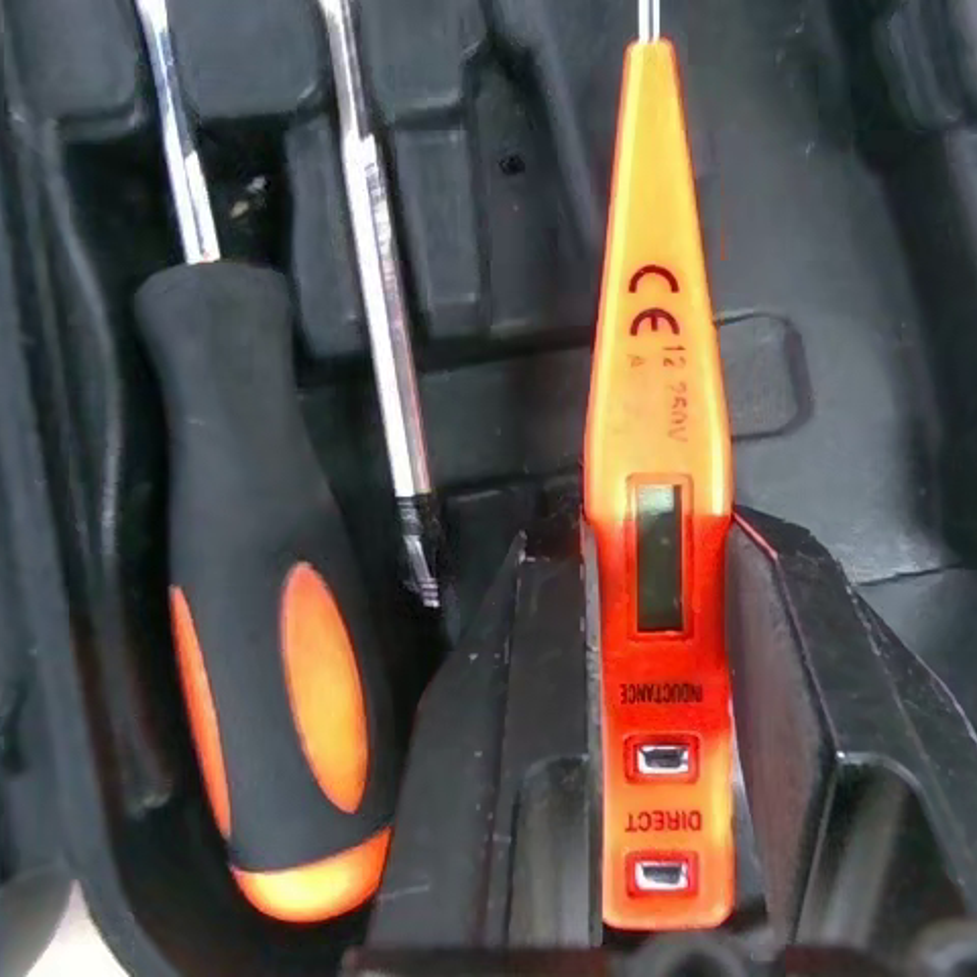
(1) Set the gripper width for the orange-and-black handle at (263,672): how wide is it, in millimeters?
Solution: 23 mm
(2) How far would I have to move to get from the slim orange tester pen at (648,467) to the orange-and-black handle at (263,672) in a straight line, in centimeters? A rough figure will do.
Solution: 5 cm
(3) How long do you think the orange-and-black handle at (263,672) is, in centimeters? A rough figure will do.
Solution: 8 cm
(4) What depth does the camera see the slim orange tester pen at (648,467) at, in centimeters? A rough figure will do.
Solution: 9 cm
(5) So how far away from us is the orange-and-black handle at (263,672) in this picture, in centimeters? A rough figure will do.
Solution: 10 cm
